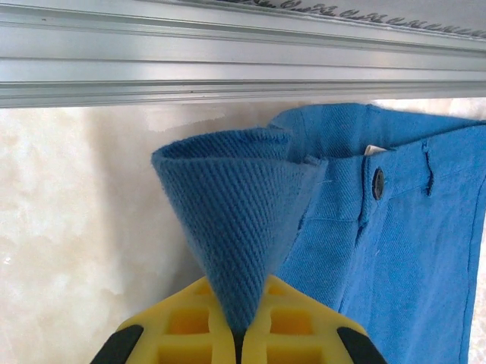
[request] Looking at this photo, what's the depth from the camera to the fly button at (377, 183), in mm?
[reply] 192 mm
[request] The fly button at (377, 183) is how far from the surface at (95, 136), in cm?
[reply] 16.6 cm
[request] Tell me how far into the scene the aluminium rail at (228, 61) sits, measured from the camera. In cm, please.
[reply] 15.5 cm
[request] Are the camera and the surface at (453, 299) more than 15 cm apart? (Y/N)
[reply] Y
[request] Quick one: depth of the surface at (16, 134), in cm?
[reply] 11.4 cm
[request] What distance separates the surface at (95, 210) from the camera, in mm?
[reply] 131 mm
